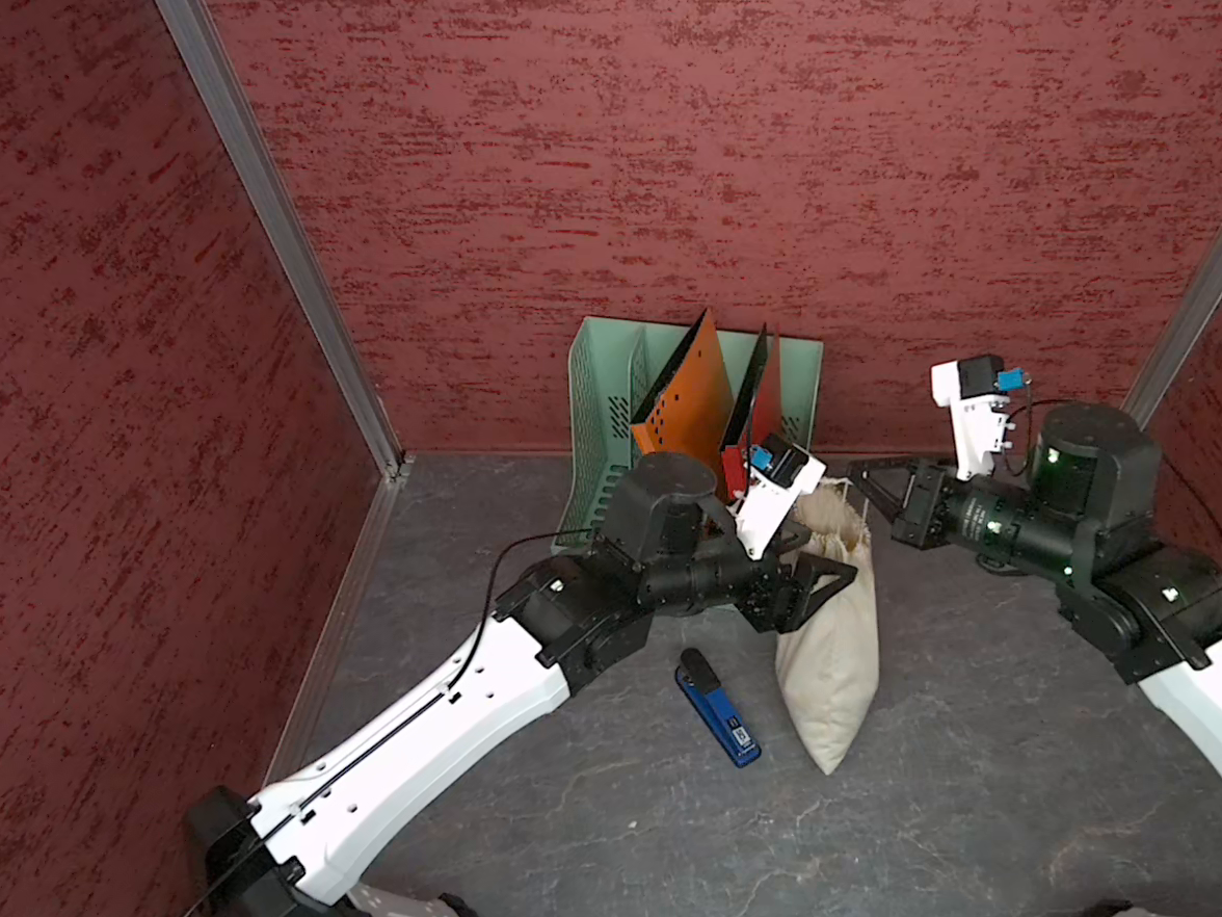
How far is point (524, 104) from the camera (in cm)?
84.2
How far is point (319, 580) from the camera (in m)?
1.073
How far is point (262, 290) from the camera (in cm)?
92.9
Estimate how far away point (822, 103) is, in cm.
84.0
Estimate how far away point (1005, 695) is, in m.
0.973
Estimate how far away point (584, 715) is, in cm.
94.7
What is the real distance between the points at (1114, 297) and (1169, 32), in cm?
32.9
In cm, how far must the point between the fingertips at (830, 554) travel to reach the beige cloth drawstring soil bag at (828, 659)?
18.4
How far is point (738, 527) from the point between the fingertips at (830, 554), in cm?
10.1
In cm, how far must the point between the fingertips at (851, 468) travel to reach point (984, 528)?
13.5
